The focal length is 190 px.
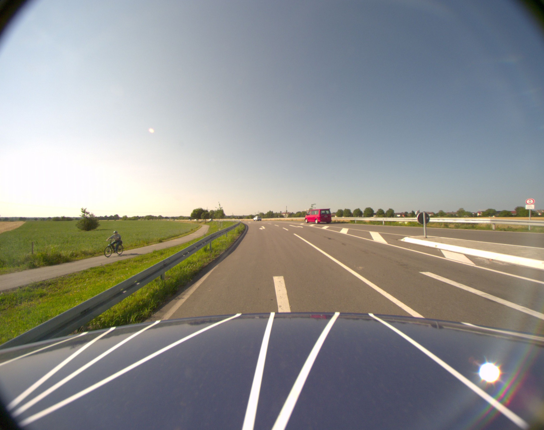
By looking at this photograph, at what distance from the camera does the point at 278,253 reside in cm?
806

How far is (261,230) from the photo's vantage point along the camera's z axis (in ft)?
63.1

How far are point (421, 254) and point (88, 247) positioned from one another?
75.4 feet

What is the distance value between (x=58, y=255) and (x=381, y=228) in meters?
23.3

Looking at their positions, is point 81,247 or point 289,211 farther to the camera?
point 289,211

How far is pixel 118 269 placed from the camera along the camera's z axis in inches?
370

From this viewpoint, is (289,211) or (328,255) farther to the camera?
(289,211)

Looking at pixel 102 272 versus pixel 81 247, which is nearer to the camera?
pixel 102 272

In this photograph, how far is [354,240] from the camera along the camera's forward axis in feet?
35.1

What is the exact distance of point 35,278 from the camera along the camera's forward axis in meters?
8.01

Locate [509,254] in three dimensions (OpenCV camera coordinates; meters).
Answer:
(7.35, 1.17, 5.94)

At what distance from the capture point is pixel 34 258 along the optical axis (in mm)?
10323

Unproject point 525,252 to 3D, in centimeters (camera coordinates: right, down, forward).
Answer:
(807, 112, 611)

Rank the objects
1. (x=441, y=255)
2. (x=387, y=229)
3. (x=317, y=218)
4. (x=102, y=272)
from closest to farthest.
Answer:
(x=441, y=255)
(x=102, y=272)
(x=387, y=229)
(x=317, y=218)

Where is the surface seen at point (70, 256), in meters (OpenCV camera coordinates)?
(-12.04, 2.34, 11.35)

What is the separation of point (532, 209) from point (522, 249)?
792 inches

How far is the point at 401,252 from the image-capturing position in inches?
297

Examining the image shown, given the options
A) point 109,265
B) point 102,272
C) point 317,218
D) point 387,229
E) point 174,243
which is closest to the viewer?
point 102,272

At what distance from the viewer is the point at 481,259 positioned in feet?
19.4

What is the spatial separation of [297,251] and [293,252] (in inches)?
15.3

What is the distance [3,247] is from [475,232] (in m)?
39.6

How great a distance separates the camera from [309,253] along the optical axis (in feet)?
25.6

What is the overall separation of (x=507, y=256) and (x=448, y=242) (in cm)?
260
